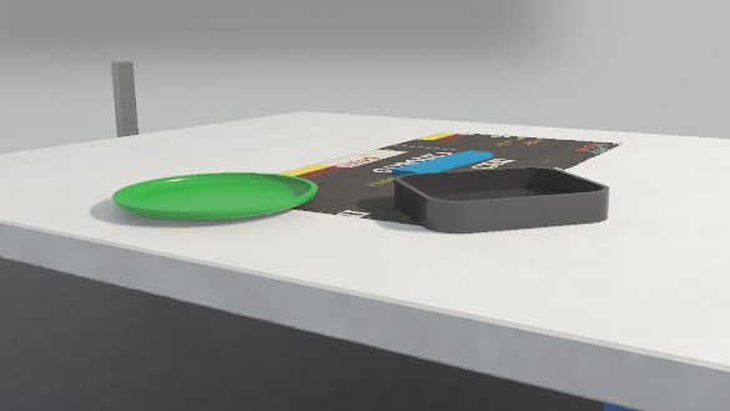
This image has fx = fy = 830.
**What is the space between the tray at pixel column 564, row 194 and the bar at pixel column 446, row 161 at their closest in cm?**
9.2

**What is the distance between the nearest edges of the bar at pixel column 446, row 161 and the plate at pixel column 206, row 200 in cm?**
10.9

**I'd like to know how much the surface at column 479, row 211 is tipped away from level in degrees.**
90

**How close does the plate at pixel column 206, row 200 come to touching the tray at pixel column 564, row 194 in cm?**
6.0

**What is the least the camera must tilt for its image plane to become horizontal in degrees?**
78

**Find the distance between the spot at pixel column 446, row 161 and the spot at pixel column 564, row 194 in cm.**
24.8

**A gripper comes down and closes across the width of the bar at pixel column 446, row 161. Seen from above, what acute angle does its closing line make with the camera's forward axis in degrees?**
52

